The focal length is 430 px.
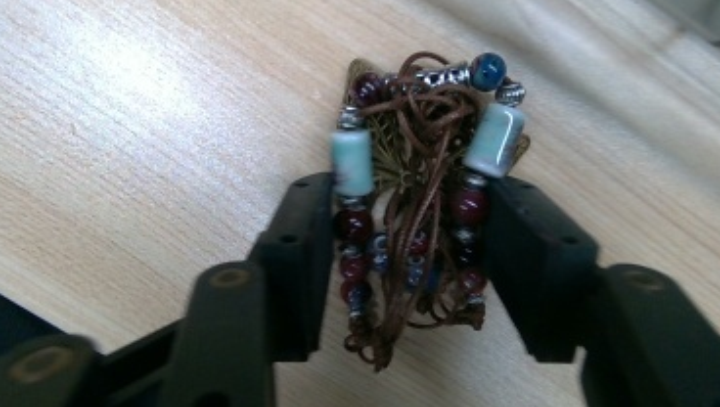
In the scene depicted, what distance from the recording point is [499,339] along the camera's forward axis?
4.61 inches

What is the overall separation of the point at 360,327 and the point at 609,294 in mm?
50

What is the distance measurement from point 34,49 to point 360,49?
0.267ft

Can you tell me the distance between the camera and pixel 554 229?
2.79 inches

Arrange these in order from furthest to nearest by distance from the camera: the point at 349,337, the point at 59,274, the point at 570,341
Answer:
1. the point at 59,274
2. the point at 349,337
3. the point at 570,341

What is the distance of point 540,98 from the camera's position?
4.05 inches

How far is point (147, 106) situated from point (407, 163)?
68mm

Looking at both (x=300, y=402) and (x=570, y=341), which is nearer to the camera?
(x=570, y=341)

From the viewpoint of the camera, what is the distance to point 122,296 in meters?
0.12

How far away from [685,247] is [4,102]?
180mm

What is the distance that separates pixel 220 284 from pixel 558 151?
0.09 meters

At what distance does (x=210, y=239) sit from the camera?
115 mm

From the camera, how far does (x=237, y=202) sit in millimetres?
112

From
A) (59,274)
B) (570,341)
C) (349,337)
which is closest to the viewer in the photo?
(570,341)

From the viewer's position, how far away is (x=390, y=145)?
0.09 meters

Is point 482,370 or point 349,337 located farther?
point 482,370

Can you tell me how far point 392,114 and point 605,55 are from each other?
58mm

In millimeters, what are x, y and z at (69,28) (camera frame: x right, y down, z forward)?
(-71, -43, 105)

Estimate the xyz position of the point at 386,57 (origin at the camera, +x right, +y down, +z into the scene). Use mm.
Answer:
(6, -36, 103)

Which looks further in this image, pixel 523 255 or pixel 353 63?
pixel 353 63

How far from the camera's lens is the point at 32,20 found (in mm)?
105

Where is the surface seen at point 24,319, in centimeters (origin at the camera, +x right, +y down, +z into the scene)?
(-9.6, 3.3, 12.5)

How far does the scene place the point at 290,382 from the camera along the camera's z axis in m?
0.12
